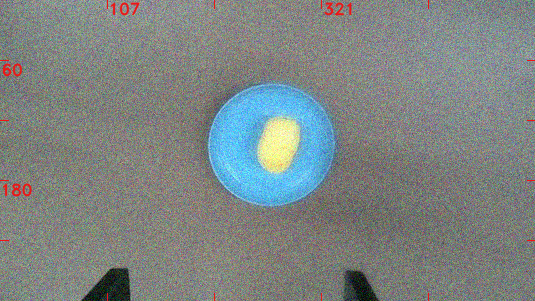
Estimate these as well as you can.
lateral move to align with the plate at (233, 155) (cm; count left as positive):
+3.5
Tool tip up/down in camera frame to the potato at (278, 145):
up
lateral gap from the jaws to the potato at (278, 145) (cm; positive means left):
-3.5
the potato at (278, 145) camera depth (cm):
54.5
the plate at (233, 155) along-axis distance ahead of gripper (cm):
42.5
